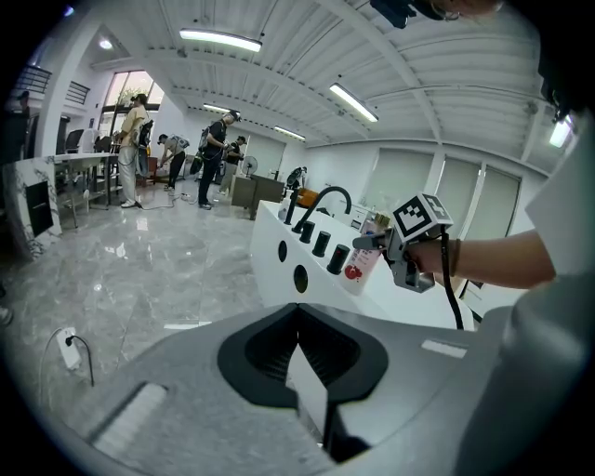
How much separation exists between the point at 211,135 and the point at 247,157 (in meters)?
3.862

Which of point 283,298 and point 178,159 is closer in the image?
point 283,298

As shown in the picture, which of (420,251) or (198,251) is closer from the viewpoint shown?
(420,251)

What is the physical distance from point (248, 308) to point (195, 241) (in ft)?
3.166

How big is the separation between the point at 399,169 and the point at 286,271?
3.817m

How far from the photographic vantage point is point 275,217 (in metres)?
0.815

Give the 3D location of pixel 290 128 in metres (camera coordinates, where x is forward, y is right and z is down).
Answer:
(4.349, -0.202, -3.876)

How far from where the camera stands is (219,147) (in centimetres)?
190.1

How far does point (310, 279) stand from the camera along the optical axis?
477 millimetres

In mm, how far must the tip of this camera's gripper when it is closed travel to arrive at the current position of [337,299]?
295

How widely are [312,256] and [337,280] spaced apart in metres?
0.130

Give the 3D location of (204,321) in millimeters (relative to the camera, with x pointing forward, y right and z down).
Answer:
(640, -522, 485)

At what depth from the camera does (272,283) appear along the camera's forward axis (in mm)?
777

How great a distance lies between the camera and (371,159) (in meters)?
3.445

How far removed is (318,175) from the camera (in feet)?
17.841

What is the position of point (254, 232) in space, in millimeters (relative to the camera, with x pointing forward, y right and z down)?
(1266, -387, -28)

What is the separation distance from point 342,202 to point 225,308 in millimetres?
3641

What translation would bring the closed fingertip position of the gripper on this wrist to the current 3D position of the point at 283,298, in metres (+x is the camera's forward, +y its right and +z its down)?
(0.543, -0.072, 0.256)

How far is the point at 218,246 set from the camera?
1.350 meters

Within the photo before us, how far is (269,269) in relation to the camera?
84.7cm

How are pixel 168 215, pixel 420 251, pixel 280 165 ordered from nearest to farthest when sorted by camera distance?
pixel 420 251, pixel 168 215, pixel 280 165

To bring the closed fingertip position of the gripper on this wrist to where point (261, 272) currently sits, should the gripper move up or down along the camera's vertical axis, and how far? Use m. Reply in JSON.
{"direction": "down", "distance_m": 0.212}

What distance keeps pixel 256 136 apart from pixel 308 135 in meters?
2.106

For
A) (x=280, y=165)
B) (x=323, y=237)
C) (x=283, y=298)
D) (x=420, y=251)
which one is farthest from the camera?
(x=280, y=165)

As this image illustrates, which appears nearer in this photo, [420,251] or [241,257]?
[420,251]

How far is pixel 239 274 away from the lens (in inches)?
42.79

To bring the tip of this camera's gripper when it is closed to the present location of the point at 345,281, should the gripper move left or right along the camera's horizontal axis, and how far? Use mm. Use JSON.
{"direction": "right", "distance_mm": 121}
